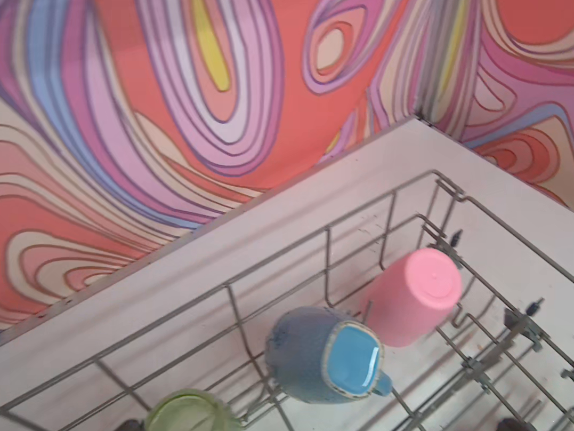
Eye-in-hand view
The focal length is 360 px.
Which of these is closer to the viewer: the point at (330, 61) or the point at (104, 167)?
Should be the point at (104, 167).
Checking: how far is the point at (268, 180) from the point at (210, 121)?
Best guess: 16 cm.
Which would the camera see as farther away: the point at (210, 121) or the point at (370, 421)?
Looks like the point at (210, 121).
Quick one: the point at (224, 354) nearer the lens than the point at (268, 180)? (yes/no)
yes
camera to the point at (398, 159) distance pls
About 68 cm from the camera.
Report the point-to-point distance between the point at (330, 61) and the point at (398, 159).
Somewhere around 21 cm.
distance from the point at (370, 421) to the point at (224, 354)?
Just about 19 cm.
